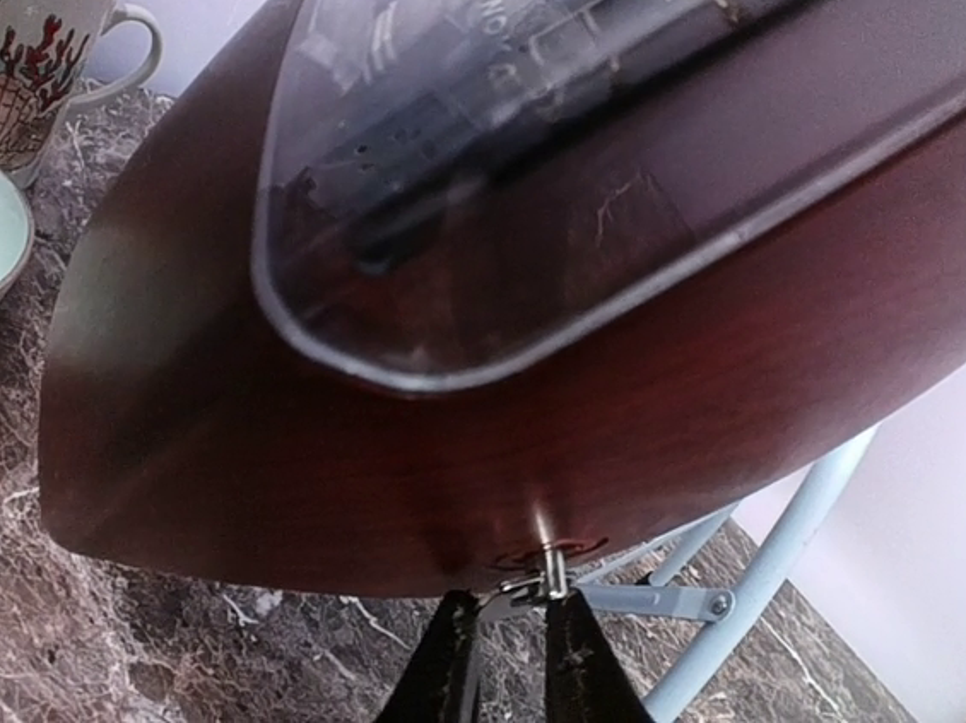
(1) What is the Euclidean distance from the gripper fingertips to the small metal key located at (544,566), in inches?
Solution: 0.6 in.
